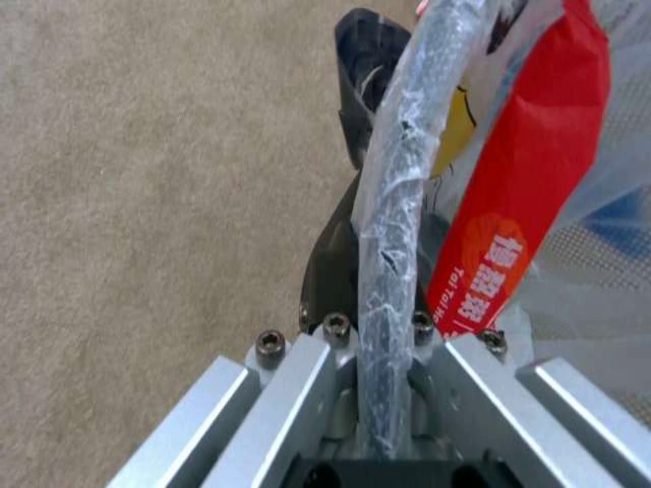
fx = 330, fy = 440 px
**In three-dimensional space, how far apart are the spot at x=177, y=126 and the red packet at x=526, y=169? Measure in inches. Round it.**
Best guess: 18 inches.

**In three-dimensional space, how far apart are the spot at x=259, y=207 and the spot at x=380, y=435? Measure in inches. Round it.**
Best guess: 16 inches.

**In three-dimensional space, how far apart are the spot at x=384, y=165 and the spot at x=89, y=269? Measure in inches. Round it.**
Best guess: 17 inches.

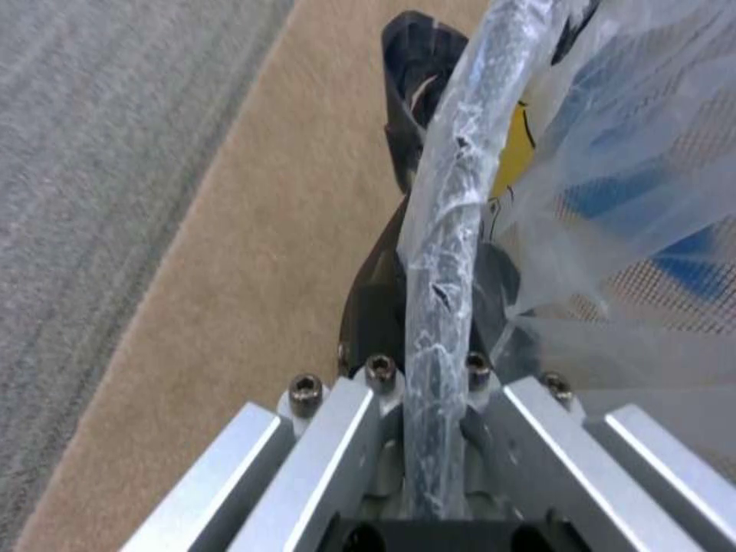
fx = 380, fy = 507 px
**In three-dimensional space, how far apart are the trash bin at x=441, y=231 and the spot at x=665, y=461? Measure in inches. Round it.**
Best guess: 2 inches.

**In three-dimensional space, how far apart are the spot at x=151, y=242 and the spot at x=35, y=273? Measure in inches. Round it.**
Best guess: 4 inches.

**In three-dimensional space, how far apart are the spot at x=146, y=413 and the spot at x=194, y=58? Measure in inches. Round it.**
Best guess: 14 inches.

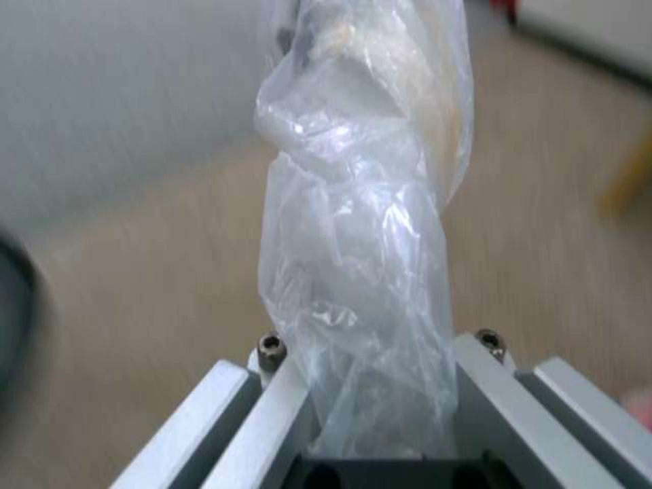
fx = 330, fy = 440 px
**In three-dimensional space, how far apart are the spot at x=485, y=70 and the spot at x=605, y=167? Measure in inches. Round it.**
Best guess: 14 inches.

**In three-dimensional space, how far apart are the spot at x=475, y=235 and the spot at x=117, y=331? Measure in inches. Round it.**
Best guess: 22 inches.

**In three-dimensional space, how far apart are the spot at x=614, y=285 and the spot at x=39, y=399? Measure in inches. Round it.**
Best guess: 32 inches.

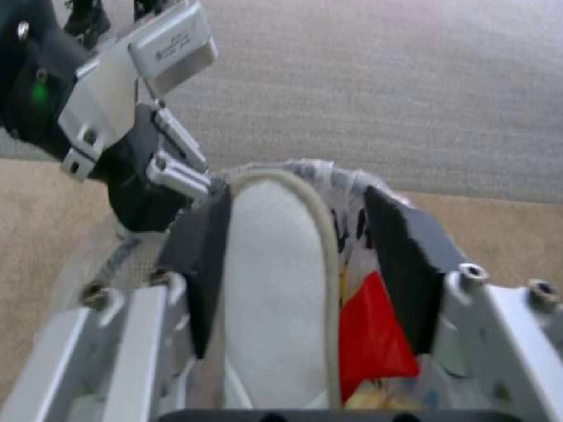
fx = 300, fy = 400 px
**In three-dimensional space, how far apart are the beige floor at x=13, y=237 and the spot at x=449, y=111? Measure in inches. Round it.**
Best guess: 49 inches.

**In three-dimensional space, how far apart are the spot at x=305, y=122 and the spot at x=342, y=27? Measure in inches. Round it.**
Best guess: 28 inches.

**In three-dimensional space, how far apart are the spot at x=38, y=282 and the spot at x=289, y=71? Measure in inches. Round it.**
Best guess: 35 inches.

